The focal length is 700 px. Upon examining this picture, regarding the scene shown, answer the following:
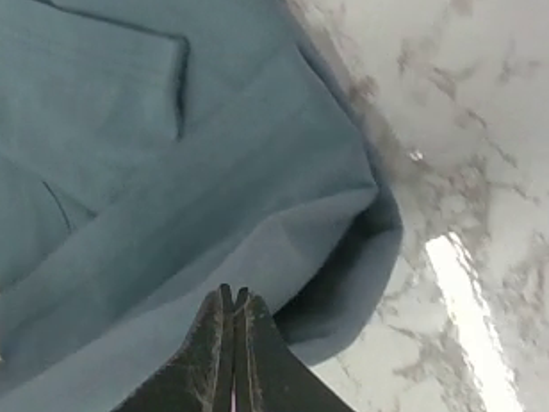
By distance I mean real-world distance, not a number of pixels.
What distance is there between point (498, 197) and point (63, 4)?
22.9 cm

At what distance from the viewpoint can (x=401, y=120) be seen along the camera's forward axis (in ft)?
0.90

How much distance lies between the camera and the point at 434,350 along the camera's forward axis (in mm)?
287

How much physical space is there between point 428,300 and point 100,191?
0.17 m

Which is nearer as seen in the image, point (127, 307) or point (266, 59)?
point (266, 59)

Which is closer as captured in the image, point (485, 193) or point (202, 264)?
point (485, 193)

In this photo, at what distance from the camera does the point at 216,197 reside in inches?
12.06

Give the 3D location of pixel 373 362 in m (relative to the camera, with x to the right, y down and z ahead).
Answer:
(0.043, 0.068, 0.302)

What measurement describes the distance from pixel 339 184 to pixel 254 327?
160 millimetres

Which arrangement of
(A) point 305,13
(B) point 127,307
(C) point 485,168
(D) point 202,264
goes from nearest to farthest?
(C) point 485,168 < (A) point 305,13 < (D) point 202,264 < (B) point 127,307

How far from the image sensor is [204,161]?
12.08 inches

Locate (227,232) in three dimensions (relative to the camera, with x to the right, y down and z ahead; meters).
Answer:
(-0.021, 0.012, 0.307)

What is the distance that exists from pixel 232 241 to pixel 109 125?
0.09m

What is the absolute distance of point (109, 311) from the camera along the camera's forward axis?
0.35 meters

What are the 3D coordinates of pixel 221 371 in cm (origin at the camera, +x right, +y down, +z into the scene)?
(-0.8, 2.4, 10.0)

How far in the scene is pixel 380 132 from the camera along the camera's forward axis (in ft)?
0.92

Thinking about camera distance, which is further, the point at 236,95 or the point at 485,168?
the point at 236,95

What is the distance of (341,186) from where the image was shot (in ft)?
0.90

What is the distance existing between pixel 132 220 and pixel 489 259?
16.1cm

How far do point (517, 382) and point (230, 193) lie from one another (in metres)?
0.14

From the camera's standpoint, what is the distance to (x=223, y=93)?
0.30m

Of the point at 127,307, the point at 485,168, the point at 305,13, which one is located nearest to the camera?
the point at 485,168

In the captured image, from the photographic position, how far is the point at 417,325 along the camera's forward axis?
0.29 m
